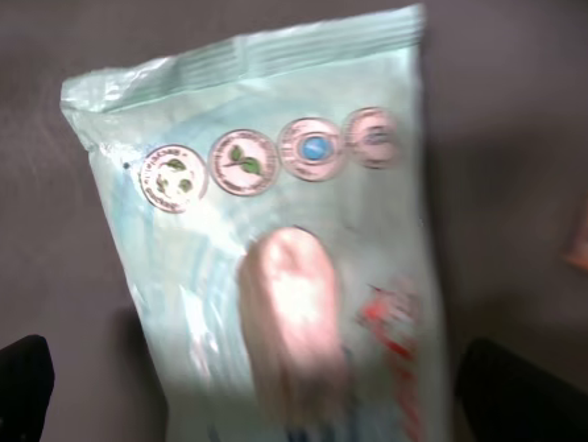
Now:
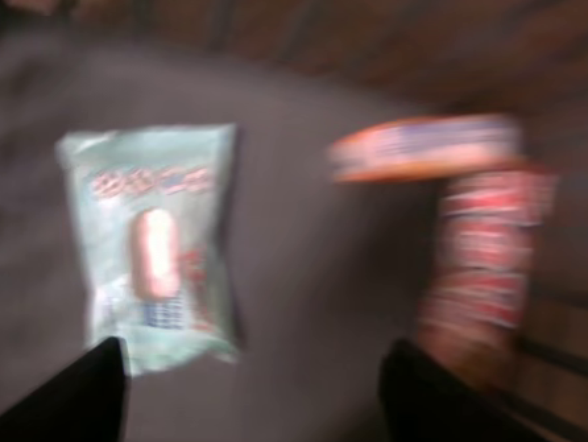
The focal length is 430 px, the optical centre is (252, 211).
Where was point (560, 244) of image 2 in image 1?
out of view
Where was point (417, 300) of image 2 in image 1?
out of view
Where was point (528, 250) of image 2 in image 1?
out of view
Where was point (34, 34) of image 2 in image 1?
out of view
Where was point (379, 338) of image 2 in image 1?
out of view
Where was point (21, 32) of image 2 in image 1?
out of view
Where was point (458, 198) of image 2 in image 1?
out of view
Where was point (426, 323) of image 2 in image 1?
out of view
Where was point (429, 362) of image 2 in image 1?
on the gripper
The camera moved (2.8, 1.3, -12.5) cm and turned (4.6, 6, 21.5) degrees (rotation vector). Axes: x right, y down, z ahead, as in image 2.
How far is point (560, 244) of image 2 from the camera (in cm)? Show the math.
Match in image 1: out of view, so can't triangulate
Depth ~ 24.7 cm
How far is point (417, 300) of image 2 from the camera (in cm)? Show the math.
Match in image 1: out of view, so can't triangulate
Depth ~ 27.2 cm
